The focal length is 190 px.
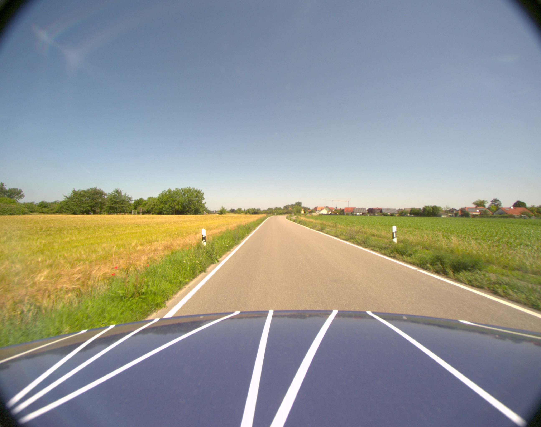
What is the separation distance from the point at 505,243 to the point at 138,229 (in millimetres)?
32173

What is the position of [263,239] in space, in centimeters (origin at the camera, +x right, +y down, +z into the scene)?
(-49, 153, 1223)

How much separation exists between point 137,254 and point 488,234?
102 ft

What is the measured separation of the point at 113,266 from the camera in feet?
17.0

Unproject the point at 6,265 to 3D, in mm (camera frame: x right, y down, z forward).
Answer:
(-8901, 1667, 6386)

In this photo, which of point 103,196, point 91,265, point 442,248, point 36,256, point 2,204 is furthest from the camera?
point 103,196

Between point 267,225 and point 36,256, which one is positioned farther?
point 267,225

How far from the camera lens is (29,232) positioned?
1433cm

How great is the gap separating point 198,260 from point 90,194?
262 feet

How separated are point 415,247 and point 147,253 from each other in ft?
46.5

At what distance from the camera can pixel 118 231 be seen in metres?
17.6

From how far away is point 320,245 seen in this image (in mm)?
9557

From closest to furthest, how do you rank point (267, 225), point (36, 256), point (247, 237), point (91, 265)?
1. point (91, 265)
2. point (36, 256)
3. point (247, 237)
4. point (267, 225)

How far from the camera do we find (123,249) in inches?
329

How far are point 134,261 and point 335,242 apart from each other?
9084mm

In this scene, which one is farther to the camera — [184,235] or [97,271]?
[184,235]

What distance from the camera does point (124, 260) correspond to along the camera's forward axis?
5.35m

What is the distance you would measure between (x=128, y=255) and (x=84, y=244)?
629 centimetres

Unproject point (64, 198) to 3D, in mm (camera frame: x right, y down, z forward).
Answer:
(-60034, -5048, 55114)

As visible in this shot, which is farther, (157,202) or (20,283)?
(157,202)

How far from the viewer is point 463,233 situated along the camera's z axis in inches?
897

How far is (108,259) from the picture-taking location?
6.40 m

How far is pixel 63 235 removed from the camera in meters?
13.3
